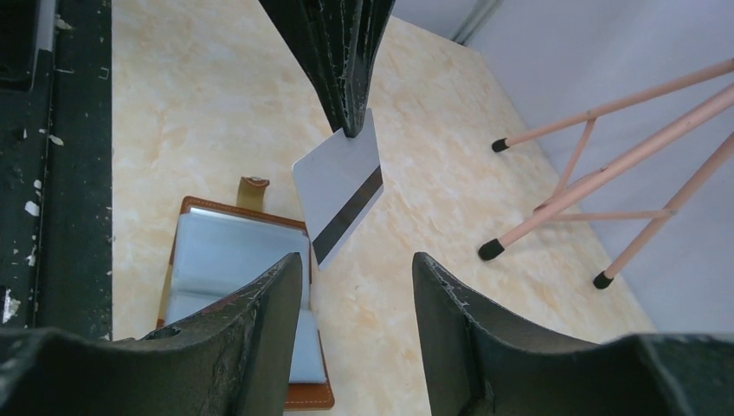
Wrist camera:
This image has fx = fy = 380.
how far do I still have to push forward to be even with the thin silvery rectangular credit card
Approximately 48 millimetres
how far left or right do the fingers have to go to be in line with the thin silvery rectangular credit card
10 millimetres left
